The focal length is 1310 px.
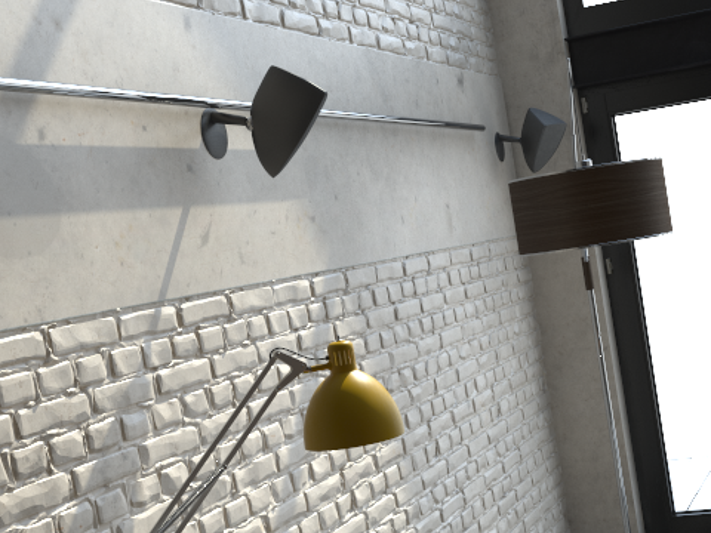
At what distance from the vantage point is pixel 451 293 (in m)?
5.31

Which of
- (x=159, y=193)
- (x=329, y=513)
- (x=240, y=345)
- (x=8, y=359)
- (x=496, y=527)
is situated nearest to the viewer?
(x=8, y=359)

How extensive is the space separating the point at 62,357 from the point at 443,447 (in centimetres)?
233

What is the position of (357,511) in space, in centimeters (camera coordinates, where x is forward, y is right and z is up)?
(421, 1, -79)

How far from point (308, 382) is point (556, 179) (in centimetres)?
112

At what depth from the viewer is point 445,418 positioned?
504cm

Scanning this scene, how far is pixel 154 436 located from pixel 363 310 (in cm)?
140

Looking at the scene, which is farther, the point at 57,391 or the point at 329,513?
the point at 329,513

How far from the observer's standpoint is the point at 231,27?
3.87 metres

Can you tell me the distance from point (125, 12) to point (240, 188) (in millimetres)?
647

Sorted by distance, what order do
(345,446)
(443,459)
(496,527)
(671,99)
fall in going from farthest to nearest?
(671,99)
(496,527)
(443,459)
(345,446)

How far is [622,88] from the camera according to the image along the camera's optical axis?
20.9 ft

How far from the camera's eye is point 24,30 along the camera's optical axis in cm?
296

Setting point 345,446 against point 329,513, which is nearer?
point 345,446

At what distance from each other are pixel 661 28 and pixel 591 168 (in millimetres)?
2130

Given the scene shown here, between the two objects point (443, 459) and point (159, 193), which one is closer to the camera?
point (159, 193)

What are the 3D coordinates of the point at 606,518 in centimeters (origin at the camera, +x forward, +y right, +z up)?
(640, 124, -125)

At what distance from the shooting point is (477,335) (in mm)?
5573

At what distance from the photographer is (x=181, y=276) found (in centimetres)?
342

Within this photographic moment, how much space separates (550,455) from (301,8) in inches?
114

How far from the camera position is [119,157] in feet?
10.6

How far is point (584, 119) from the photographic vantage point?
6446 millimetres

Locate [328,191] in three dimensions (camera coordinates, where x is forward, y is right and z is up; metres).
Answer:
(4.34, -0.09, 0.25)
